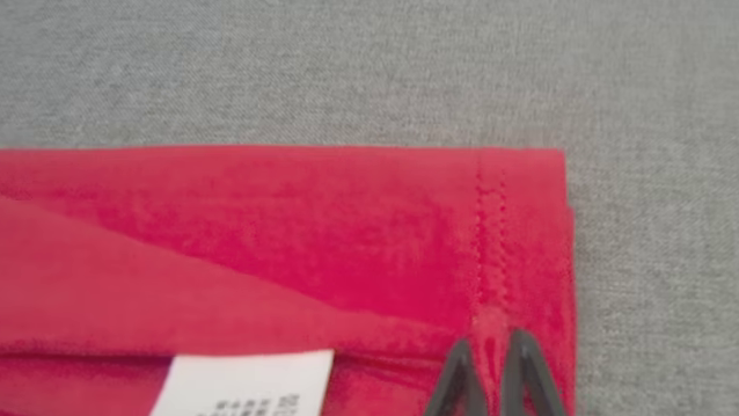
closest to cam between pixel (x=301, y=153) and pixel (x=217, y=126)?
Pixel (x=301, y=153) and pixel (x=217, y=126) differ in depth, and the closer of them is pixel (x=301, y=153).

distance from camera to pixel (x=639, y=147) in centimetres? Roughly is fine.
The depth of pixel (x=639, y=147) is 13 centimeters.

Work out how far pixel (x=393, y=78) is from the camera's viewpoint. I need it in centimetres. Roughly is fine.
The camera is separated from pixel (x=393, y=78) by 16 centimeters.

Guess how far pixel (x=714, y=270) is from the lens. I need it in centimetres. Roughly is fine.
Measured from the camera, pixel (x=714, y=270) is 10 centimeters away.

Checking: how far is pixel (x=132, y=271) from my camera right now in centimetres? Roughly is fine.
Pixel (x=132, y=271) appears at a camera distance of 11 centimeters.

what depth is pixel (x=604, y=341) at
I need it in centimetres. Roughly is fine.
The distance from the camera to pixel (x=604, y=341) is 10 centimeters.

Give an estimate of the distance between pixel (x=132, y=271) and pixel (x=604, y=341). I need it in centimetres. Roughly is fine.
Pixel (x=132, y=271) and pixel (x=604, y=341) sit about 9 centimeters from each other.

